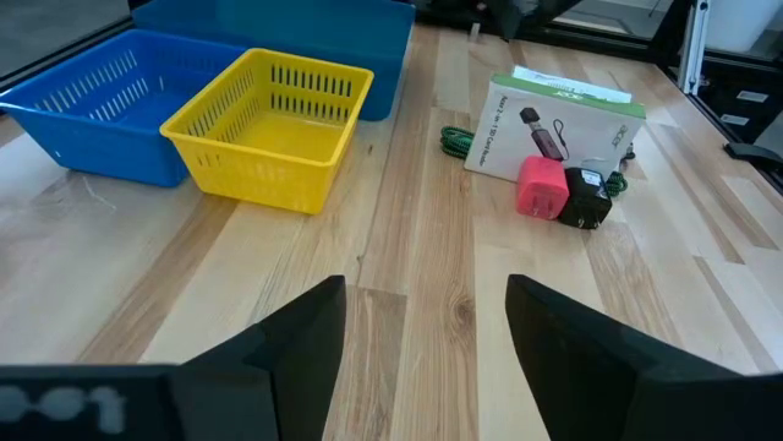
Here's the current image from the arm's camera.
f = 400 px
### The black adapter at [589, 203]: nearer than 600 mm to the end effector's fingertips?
Yes

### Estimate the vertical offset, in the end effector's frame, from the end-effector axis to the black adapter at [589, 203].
Down 31 mm

